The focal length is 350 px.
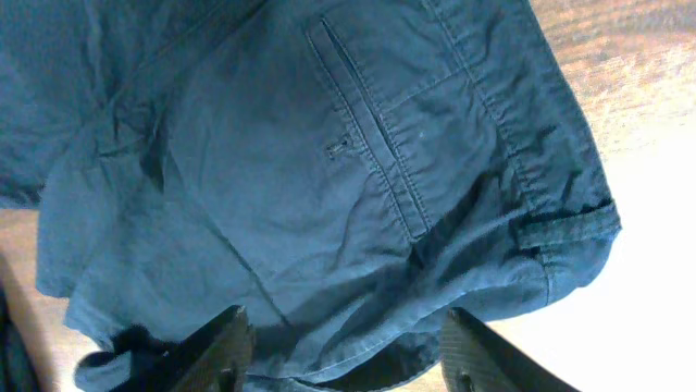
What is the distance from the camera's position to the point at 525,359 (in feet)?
0.209

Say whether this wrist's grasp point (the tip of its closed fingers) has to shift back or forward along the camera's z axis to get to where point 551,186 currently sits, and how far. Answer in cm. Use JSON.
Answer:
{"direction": "forward", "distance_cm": 8.8}

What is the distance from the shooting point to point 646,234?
177mm

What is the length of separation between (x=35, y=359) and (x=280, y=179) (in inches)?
20.21

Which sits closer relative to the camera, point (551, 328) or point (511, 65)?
point (511, 65)

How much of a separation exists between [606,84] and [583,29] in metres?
0.029

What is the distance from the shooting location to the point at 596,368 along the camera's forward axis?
0.653ft

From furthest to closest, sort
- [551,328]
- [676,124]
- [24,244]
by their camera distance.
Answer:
[24,244] → [551,328] → [676,124]

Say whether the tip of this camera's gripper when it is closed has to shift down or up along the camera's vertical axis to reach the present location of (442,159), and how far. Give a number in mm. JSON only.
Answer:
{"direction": "up", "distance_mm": 55}

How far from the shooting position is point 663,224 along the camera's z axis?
0.569 feet

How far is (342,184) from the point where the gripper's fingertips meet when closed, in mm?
130

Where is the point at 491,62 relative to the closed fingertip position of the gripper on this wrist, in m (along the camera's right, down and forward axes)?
(0.076, -0.104, 0.088)

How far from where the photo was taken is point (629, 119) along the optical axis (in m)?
0.171

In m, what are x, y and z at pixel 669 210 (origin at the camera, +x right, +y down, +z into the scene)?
(0.159, 0.008, 0.172)

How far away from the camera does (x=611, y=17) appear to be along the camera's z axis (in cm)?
16.6

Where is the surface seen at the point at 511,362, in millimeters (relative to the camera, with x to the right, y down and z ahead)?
(30, 30, 63)

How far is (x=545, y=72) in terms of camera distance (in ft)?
0.582

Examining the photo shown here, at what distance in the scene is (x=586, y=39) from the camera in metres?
0.171

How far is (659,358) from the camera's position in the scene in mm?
186

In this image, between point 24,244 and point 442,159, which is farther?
point 24,244

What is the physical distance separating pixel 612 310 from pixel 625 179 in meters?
0.072

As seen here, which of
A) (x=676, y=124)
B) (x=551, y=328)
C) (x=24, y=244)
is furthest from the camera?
(x=24, y=244)

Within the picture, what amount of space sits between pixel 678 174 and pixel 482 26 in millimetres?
118

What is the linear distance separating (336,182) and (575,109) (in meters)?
0.133

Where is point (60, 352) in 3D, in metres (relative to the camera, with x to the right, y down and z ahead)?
(-0.366, 0.202, 0.450)

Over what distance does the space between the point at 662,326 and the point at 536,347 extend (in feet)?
0.204
